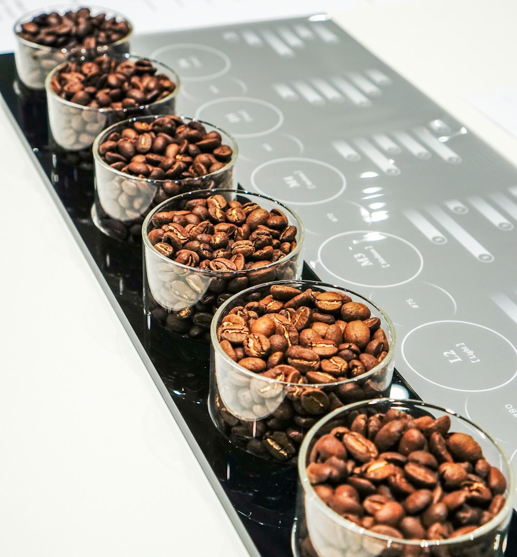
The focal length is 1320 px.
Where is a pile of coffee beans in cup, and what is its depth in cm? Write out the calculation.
Pixel: (298, 366)
Edge pixels: (218, 426), (368, 309)
Size in the image = √((368 − 218)² + (426 − 309)²) = 190 px
Real size ≈ 7.2 cm
Distance from the camera = focal length × real size ÷ size in the image = 1320 × 7.2 ÷ 190 = 50.0 cm
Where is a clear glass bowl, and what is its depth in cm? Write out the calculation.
Pixel: (285, 400)
Edge pixels: (212, 418), (394, 338)
Size in the image = √((394 − 212)² + (418 − 338)²) = 199 px
Real size ≈ 7.5 cm
Distance from the camera = focal length × real size ÷ size in the image = 1320 × 7.5 ÷ 199 = 49.7 cm
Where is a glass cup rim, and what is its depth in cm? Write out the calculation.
Pixel: (287, 382)
Edge pixels: (210, 329), (394, 347)
Size in the image = √((394 − 210)² + (347 − 329)²) = 185 px
Real size ≈ 7.0 cm
Distance from the camera = focal length × real size ÷ size in the image = 1320 × 7.0 ÷ 185 = 49.9 cm
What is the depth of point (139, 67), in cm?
71.8
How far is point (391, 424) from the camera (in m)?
0.458
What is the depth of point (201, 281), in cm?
54.7
